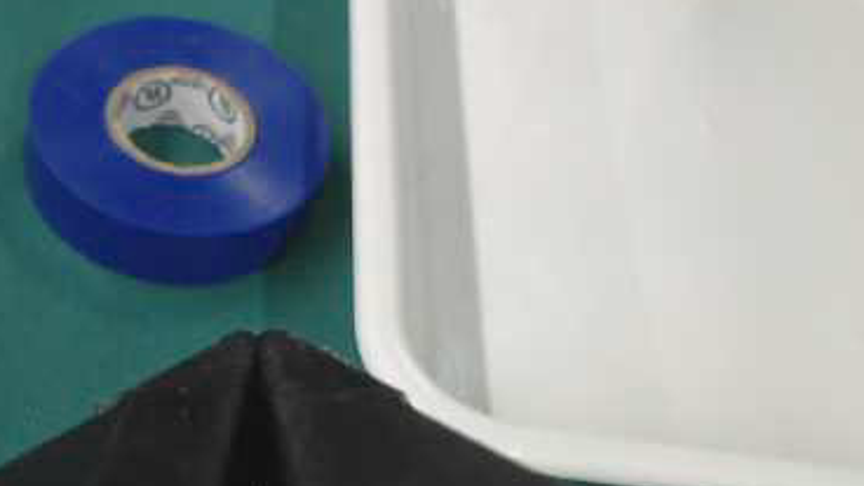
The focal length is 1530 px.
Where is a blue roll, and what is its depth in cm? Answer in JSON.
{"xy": [198, 212], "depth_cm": 35.8}
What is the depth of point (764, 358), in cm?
38.9
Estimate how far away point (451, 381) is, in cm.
36.3
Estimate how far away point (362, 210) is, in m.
0.337
